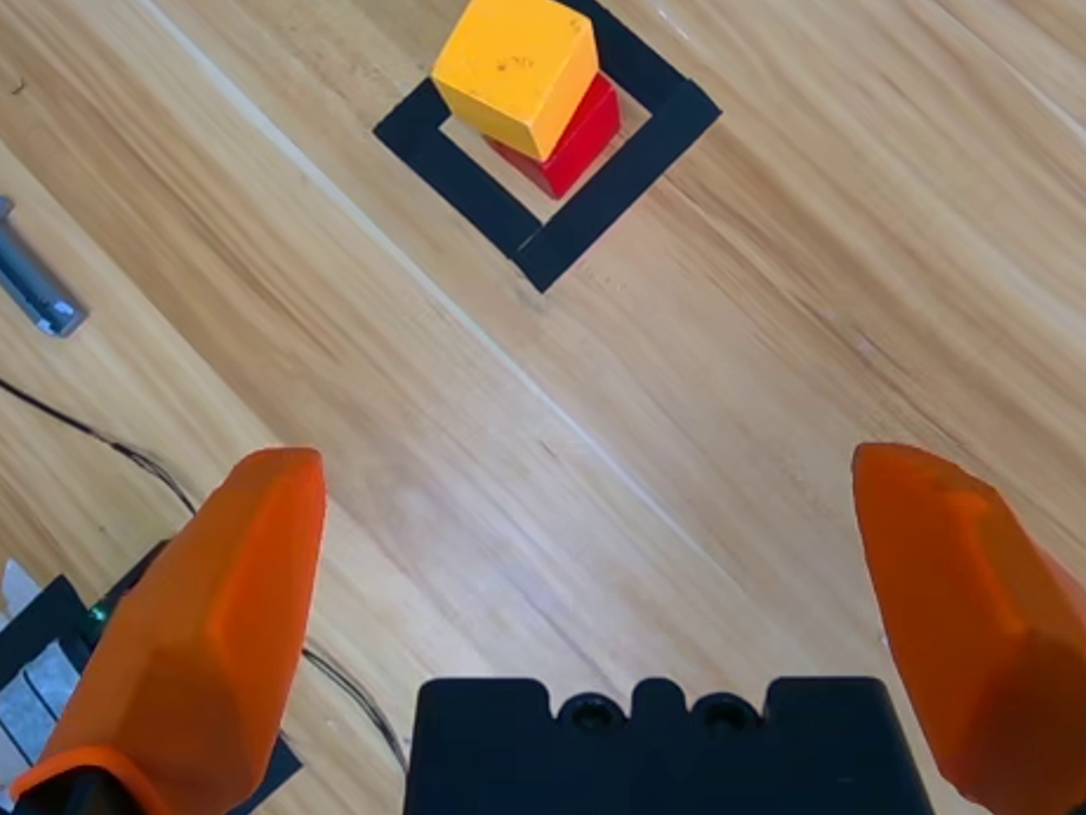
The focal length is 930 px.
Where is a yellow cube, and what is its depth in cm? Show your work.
Location: (514, 71)
Edge pixels: (481, 129), (554, 0)
Apparent size = sqrt((554 - 481)^2 + (129 - 0)^2) = 148 px
Physical size: about 4.9 cm
Distance from the camera = focal length * physical size / apparent size = 930 * 4.9 / 148 = 30.8 cm
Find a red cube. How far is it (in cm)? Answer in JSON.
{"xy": [597, 118], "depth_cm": 34.4}
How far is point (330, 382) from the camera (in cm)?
38.1
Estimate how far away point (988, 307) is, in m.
0.35
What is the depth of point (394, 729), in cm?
36.8
